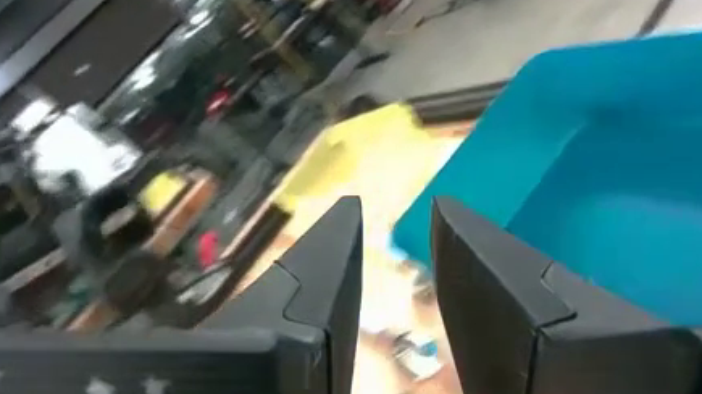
Prompt: The blue tray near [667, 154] left of the gripper? (Y/N)
Response: N.

Prompt: If we only count the gripper's forward direction, how far is the blue tray from the fingertips in centimetres?
Response: 18.4 cm.

